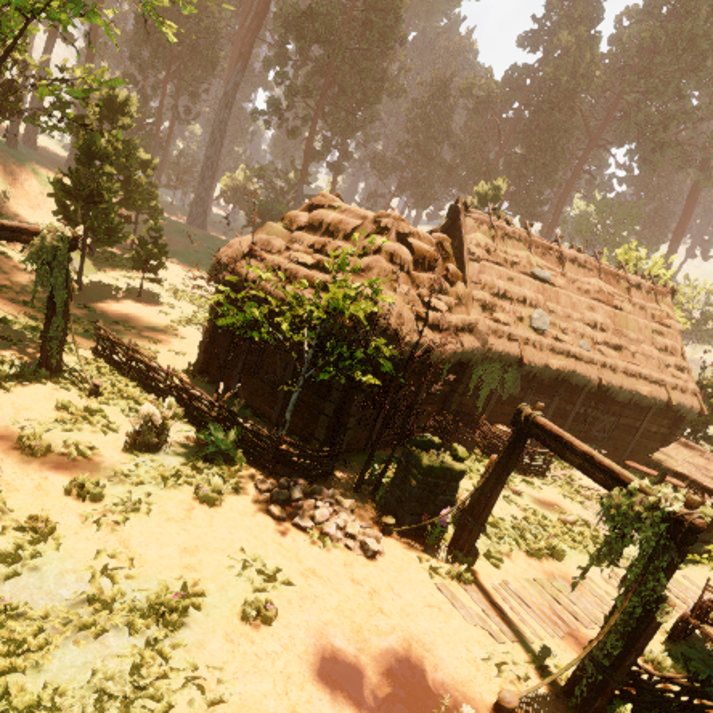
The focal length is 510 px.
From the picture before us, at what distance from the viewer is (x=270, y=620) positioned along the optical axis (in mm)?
7038

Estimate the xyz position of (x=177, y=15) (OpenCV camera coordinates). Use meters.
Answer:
(-17.25, -31.91, 51.32)

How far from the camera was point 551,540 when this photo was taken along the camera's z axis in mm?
12822

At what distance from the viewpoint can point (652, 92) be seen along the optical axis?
178 ft

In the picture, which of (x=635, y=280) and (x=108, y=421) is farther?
(x=635, y=280)

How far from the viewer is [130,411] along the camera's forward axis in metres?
12.2

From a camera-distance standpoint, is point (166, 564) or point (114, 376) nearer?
point (166, 564)

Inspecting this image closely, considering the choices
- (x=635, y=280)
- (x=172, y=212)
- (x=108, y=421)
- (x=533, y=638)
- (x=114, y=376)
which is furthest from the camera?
(x=172, y=212)

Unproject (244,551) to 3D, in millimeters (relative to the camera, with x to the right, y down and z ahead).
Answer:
(-1956, 3427, 8491)

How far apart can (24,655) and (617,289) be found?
25.2 metres

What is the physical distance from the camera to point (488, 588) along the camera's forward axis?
1029 centimetres

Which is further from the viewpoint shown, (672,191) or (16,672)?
(672,191)

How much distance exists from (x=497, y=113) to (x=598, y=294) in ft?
142

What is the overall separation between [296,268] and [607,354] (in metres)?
14.3

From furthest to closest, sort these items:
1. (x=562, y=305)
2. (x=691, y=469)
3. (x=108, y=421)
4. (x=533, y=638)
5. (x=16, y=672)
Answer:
(x=562, y=305), (x=691, y=469), (x=108, y=421), (x=533, y=638), (x=16, y=672)

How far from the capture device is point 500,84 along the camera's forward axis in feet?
185

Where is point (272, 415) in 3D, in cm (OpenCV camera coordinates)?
(-254, 181, 1496)

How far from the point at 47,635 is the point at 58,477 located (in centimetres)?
386

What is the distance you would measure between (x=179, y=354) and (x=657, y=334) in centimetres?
2065

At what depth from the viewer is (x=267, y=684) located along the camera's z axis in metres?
6.09

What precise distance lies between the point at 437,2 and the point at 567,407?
77.0 metres

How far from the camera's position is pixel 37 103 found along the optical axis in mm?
46298

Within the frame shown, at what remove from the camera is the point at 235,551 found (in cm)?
841
